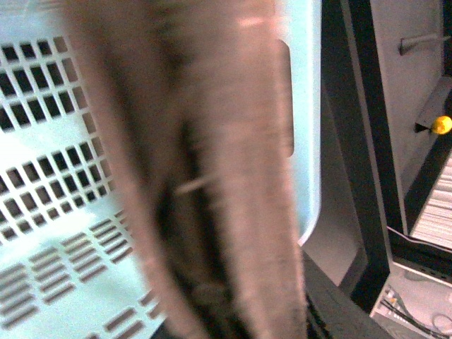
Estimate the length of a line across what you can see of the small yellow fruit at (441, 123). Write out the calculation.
True span ≈ 7.2 cm
Edges: (441, 116), (441, 134)
Span in pixels = 134 − 116 = 18 px
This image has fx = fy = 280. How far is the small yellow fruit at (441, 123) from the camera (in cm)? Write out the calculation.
Depth = focal length × true span ÷ span in pixels = 280 × 7.2 ÷ 18 = 112.0 cm
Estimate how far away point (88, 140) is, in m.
0.295
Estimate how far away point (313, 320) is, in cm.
6.7
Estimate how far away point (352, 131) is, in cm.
61.8
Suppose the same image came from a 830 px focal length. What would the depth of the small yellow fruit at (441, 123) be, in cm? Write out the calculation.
Depth = focal length × true span ÷ span in pixels = 830 × 7.2 ÷ 18 = 332.0 cm
